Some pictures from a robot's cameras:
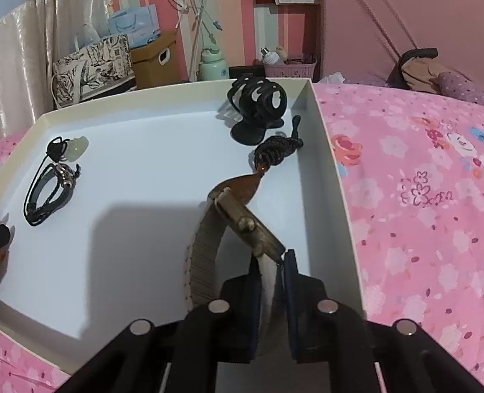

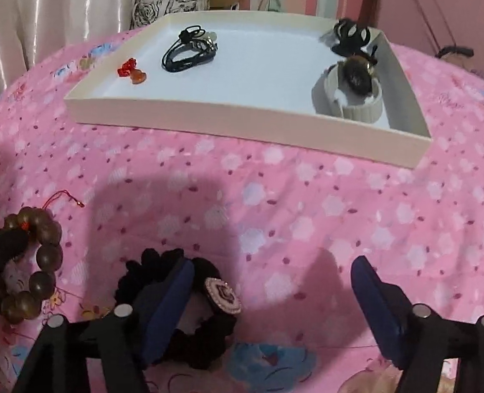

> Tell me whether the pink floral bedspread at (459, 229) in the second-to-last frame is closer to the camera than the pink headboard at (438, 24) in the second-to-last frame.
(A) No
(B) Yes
B
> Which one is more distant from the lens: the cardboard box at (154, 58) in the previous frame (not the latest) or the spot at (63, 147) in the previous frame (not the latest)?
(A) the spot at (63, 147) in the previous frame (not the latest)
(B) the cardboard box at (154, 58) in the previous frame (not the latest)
B
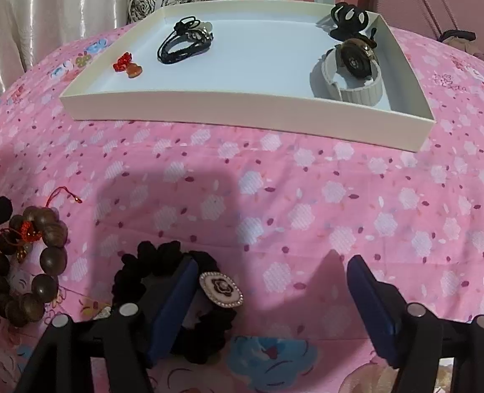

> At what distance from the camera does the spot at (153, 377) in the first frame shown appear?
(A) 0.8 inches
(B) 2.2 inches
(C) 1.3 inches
B
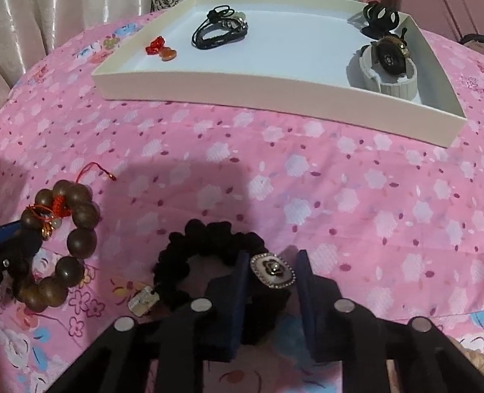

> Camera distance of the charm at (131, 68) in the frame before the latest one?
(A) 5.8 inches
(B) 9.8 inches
B
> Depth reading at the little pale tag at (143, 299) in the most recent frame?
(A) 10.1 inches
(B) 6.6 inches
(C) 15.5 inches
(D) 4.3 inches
D
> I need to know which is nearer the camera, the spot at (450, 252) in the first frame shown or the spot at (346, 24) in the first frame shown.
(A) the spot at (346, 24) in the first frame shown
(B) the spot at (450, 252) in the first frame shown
B
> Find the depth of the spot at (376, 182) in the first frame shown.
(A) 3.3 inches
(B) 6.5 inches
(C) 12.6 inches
B
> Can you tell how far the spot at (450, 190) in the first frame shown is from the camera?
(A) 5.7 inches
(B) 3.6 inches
A
